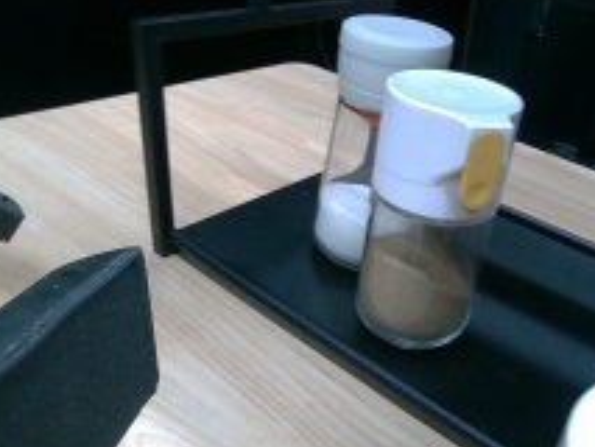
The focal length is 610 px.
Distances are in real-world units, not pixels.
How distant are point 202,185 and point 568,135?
1.955m

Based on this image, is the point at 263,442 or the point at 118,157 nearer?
the point at 263,442

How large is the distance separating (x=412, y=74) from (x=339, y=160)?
7.6 centimetres

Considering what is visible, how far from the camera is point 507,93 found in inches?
10.09

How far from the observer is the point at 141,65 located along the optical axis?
32.0cm

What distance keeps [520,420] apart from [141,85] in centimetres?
24.9

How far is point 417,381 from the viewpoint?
0.281 m

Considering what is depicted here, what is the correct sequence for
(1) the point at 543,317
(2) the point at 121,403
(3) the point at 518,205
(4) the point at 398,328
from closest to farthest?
1. (2) the point at 121,403
2. (4) the point at 398,328
3. (1) the point at 543,317
4. (3) the point at 518,205

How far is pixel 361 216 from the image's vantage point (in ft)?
1.090

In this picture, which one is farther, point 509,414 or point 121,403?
point 509,414

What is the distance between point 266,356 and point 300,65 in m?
0.506

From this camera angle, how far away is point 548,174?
0.522 meters

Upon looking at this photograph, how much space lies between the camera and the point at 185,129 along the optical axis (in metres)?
0.550

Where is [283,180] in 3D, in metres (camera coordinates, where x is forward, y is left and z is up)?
(0.478, 0.009, 0.033)

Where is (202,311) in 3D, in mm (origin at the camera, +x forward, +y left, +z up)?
(337, 49, -47)

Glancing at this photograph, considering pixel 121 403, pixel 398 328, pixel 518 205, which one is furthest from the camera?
pixel 518 205

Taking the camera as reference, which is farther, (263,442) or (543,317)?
(543,317)

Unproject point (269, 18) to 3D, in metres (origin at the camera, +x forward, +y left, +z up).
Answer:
(0.363, 0.015, 0.121)

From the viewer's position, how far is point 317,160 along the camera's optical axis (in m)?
0.512

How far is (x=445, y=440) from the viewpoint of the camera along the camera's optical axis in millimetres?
266

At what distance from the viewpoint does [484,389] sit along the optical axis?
278 millimetres

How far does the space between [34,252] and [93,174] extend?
10.4 cm

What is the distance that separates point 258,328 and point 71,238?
140mm
